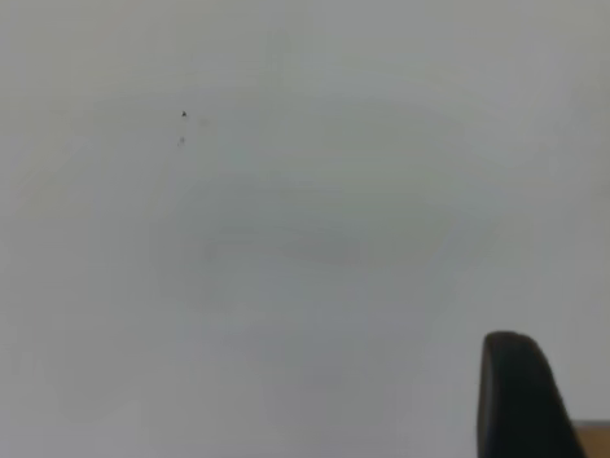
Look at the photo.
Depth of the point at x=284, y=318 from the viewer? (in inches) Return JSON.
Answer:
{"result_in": 19.2}
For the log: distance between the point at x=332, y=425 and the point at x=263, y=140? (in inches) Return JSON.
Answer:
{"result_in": 7.8}
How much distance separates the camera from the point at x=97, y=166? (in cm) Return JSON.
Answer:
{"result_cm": 54.1}
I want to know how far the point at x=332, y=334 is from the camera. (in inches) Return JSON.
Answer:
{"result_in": 19.0}
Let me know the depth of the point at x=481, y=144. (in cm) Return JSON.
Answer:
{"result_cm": 53.4}
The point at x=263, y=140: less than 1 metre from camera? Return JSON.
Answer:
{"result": true}
